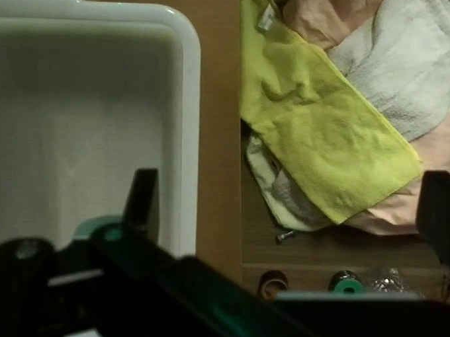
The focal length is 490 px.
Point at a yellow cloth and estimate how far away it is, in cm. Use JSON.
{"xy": [348, 158], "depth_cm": 68.6}
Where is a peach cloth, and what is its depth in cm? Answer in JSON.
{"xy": [331, 7], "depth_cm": 70.4}
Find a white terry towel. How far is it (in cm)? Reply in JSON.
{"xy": [396, 57], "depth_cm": 69.2}
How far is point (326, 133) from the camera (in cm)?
69.6
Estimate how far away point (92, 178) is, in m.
0.491
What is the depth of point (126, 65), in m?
0.435
